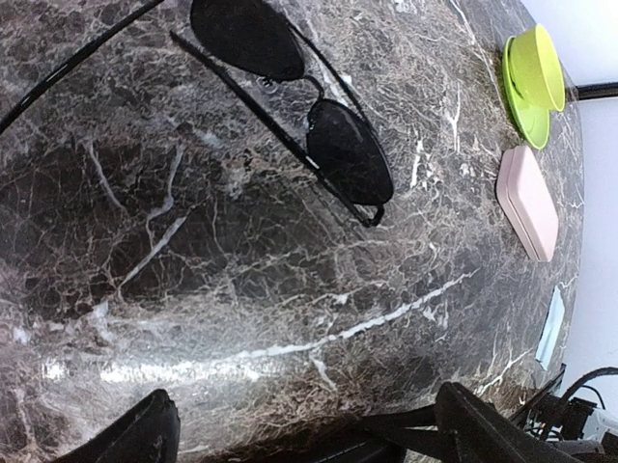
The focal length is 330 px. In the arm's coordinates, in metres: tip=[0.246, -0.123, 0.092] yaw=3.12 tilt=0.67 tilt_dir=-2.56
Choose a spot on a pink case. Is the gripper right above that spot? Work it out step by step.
Pink case: pixel (524, 198)
Going straight down, the gripper lands at: (219, 331)
Offset right in the image ≈ 0.297 m
Offset up in the image ≈ 0.073 m
Image right, in the arm's axes = (cos(yaw), sin(yaw)) = (cos(3.12), sin(3.12)) = (-1.000, 0.022)
Image up, in the arm's axes = (-sin(yaw), cos(yaw)) = (-0.022, -1.000)
Move = offset right × image right + offset up × image up = 0.297 × (-1.000, 0.022) + 0.073 × (-0.022, -1.000) = (-0.299, -0.066) m
New position = tip + move = (0.246, -0.123) + (-0.299, -0.066) = (-0.053, -0.189) m
Distance to move = √((-0.299)² + (-0.066)²) = 0.306 m
Lined up (within 0.02 m)? 0.306 ≥ 0.02, so no
